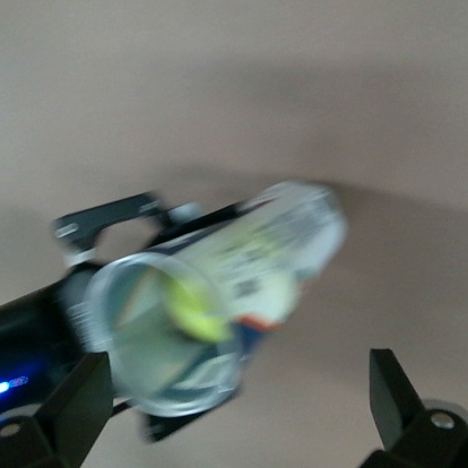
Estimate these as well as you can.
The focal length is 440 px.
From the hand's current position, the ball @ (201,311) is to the left.
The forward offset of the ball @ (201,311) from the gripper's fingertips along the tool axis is five centimetres.
